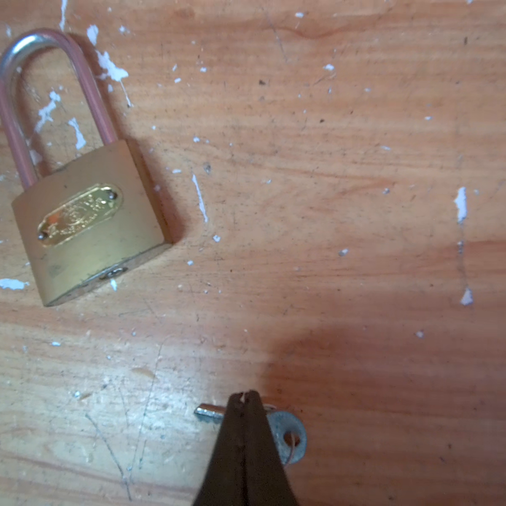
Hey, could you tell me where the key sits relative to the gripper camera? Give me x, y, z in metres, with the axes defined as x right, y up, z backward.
(0.021, -0.066, -0.109)
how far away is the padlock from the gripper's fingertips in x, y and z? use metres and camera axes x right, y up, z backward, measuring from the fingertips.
(-0.060, 0.059, -0.018)
